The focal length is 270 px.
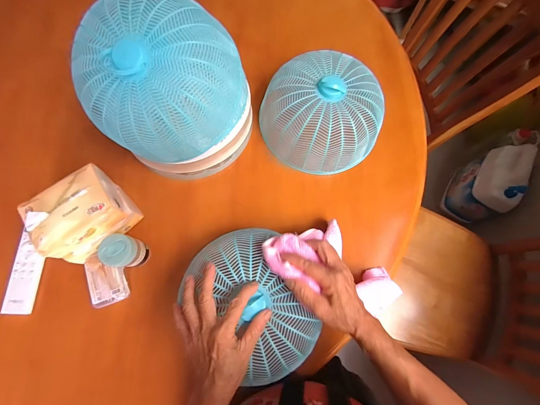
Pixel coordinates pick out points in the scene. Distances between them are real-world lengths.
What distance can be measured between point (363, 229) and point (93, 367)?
1.658 ft

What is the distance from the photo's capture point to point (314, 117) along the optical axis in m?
0.456

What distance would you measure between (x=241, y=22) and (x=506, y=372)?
111.8cm

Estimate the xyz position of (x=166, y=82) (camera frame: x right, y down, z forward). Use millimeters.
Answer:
(-138, -160, 364)

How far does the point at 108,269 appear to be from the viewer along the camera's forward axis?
1.472 ft

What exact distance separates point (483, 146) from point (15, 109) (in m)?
1.509

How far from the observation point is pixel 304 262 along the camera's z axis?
35.7cm

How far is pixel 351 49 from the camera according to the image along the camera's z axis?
60.6cm

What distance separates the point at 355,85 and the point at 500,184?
0.833m

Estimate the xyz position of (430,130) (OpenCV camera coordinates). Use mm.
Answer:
(503, -226, 853)

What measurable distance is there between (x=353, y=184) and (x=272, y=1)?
1.509ft

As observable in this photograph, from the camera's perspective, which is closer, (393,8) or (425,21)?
(425,21)

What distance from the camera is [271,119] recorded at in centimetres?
50.9

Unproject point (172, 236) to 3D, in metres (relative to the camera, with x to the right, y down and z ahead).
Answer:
(-0.174, 0.061, 0.489)

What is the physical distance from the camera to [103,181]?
43.3 cm

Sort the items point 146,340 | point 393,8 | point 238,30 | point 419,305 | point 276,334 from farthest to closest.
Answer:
point 393,8 > point 419,305 > point 238,30 > point 146,340 > point 276,334

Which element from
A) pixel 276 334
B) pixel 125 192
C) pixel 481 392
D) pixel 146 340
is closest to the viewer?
pixel 276 334

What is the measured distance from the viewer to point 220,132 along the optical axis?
436 millimetres

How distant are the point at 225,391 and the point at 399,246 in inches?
15.10

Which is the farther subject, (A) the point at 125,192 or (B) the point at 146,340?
(A) the point at 125,192

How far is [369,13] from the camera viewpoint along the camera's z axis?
634 millimetres

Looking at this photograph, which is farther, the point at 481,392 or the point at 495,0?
the point at 481,392

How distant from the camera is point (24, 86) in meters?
0.579
